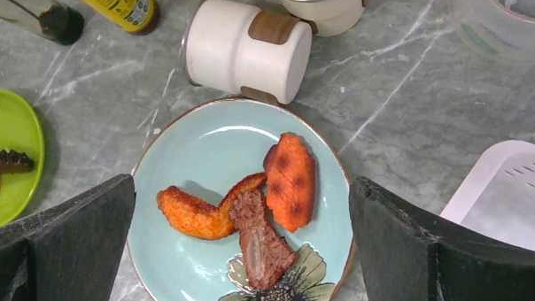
Query: If the camera pans steadily, which direction, left or right, keeps the tape roll in view the longest? Format: JSON
Result: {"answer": "right"}
Query: If a printed copy of the photo were rotated by 180 degrees twice, where would the tape roll be, left or right? Format: JSON
Result: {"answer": "right"}
